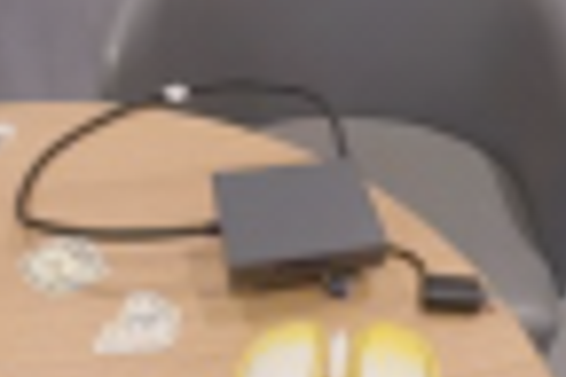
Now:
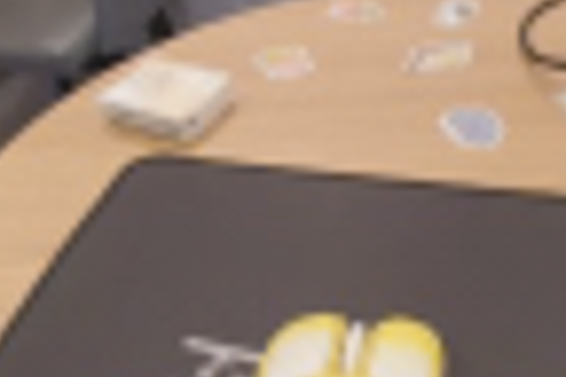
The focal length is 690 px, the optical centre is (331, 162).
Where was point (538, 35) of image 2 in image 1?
[49, 175]
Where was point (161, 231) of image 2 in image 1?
out of view
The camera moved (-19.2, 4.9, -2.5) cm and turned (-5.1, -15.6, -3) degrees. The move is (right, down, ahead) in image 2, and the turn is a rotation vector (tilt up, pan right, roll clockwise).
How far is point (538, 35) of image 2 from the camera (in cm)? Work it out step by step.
Match in image 1: (49, 175)
Lens distortion: too large to triangulate
Depth by eye ≈ 44.0 cm
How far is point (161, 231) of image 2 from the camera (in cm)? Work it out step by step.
Match in image 1: out of view, so can't triangulate
Depth by eye ≈ 30.9 cm
